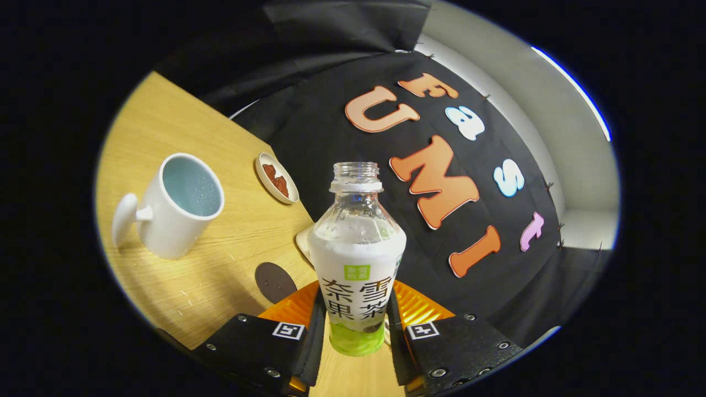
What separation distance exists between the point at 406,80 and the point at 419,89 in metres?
0.098

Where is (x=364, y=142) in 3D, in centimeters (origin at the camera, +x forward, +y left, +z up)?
(68.0, -2.8, 28.9)

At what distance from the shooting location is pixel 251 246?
0.270 meters

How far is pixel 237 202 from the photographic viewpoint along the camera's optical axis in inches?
12.28

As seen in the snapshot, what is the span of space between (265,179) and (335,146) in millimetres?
355

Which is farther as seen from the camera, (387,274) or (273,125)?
(273,125)

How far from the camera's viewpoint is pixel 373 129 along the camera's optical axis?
2.247 feet

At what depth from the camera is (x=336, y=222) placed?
8.9 cm

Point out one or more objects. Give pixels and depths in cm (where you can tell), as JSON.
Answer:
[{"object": "bottle", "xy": [357, 259], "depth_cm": 7.9}, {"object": "small dish", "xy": [277, 178]}, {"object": "table", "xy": [231, 242], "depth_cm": 23.5}]

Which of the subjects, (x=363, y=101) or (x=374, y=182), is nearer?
(x=374, y=182)

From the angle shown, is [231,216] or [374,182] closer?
[374,182]

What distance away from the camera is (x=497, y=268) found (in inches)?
23.93

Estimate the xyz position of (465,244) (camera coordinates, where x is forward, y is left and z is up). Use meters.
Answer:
(0.625, -0.438, -0.181)

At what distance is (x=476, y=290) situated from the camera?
0.605 meters

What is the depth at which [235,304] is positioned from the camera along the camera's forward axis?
156 mm

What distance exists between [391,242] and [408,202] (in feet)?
1.930

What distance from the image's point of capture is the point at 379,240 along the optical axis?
0.083m

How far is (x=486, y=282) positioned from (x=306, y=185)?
950 mm
